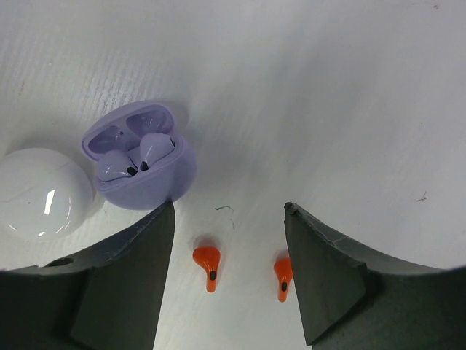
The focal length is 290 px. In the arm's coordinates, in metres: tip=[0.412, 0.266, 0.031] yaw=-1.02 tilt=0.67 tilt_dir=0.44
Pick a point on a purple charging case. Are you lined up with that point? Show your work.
Purple charging case: pixel (120, 129)
Spot straight below the gripper: (227, 198)
Error right in the picture ≈ -0.051 m
Error up in the picture ≈ 0.042 m
Picture right, in the arm's axes = (cos(yaw), sin(yaw)) = (cos(-1.02), sin(-1.02)) = (0.523, -0.852)
Picture up, in the arm's axes = (-sin(yaw), cos(yaw)) = (0.852, 0.523)
Move = error right × picture right + error up × picture up = -0.051 × (0.523, -0.852) + 0.042 × (0.852, 0.523) = (0.009, 0.065) m
New position = tip + move = (0.412, 0.266) + (0.009, 0.065) = (0.421, 0.331) m
Distance to move = √(0.009² + 0.065²) = 0.066 m
Lined up (within 0.02 m)? 0.066 ≥ 0.02, so no
